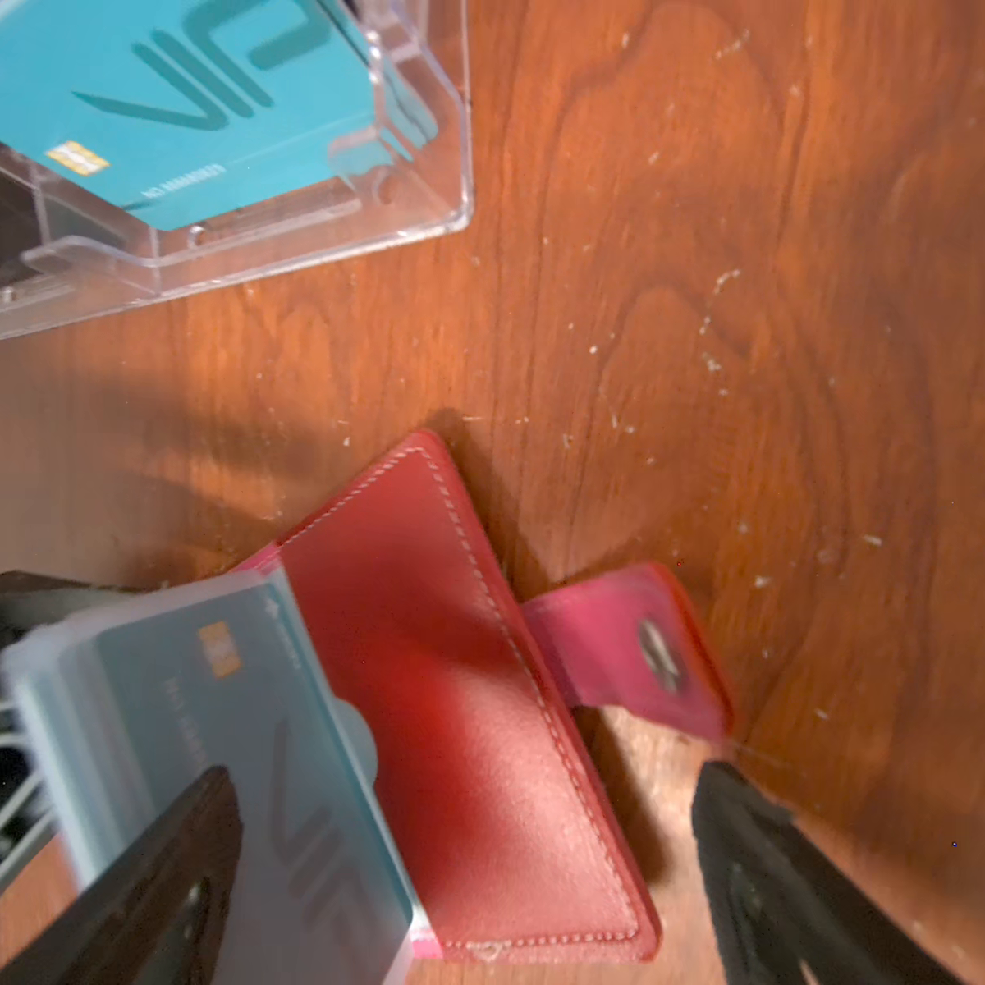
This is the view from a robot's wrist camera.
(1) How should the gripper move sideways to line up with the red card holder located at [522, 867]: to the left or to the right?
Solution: right
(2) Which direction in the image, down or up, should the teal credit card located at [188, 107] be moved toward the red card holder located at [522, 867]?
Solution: down
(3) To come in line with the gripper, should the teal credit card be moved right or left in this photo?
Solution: right
